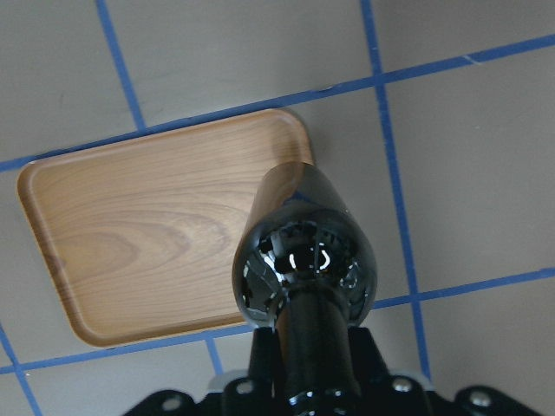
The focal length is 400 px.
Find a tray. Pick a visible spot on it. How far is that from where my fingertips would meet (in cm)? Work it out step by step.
Where the fingertips would meet: pixel (311, 353), depth: about 16.0 cm
Tray: pixel (137, 220), depth: about 43.6 cm
Forward = object depth - fingertip depth = 43.6 - 16.0 = 27.6 cm
Right of the fingertips: about -16.7 cm
Down from the fingertips: about -4.6 cm
Total distance = sqrt(forward^2 + right^2 + down^2) = sqrt(27.6^2 + (-16.7)^2 + (-4.6)^2) = 32.6 cm
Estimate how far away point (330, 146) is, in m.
0.411
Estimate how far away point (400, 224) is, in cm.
43.1
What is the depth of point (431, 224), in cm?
43.1
